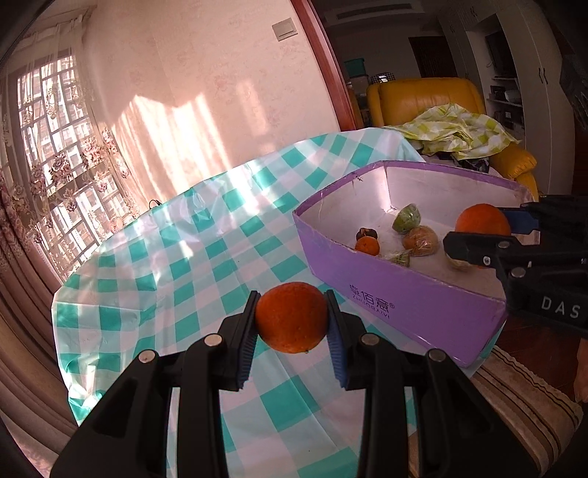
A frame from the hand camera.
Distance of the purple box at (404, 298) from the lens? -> About 193 mm
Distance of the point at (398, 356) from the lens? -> About 65 mm
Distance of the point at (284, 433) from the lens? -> About 179 mm
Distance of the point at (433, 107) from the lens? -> About 991 mm
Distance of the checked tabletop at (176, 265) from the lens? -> About 554 mm
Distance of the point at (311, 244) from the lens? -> About 313 mm
